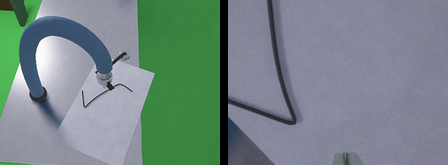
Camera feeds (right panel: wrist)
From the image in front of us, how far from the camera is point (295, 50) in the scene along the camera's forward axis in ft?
1.039

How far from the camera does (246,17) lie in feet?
0.970

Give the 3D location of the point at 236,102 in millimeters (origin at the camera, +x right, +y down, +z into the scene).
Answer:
(-136, 26, 335)

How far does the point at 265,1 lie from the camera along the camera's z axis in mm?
290

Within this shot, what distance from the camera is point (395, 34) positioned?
1.050ft

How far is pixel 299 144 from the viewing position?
37.3 cm

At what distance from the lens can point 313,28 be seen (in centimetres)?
30.8

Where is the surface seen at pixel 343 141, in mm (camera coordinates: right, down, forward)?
(8, 87, 378)

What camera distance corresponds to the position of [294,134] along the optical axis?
0.366m

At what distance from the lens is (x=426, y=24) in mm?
318

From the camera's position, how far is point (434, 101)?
1.191 ft

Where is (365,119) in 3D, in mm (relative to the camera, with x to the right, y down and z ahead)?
(39, 53, 366)
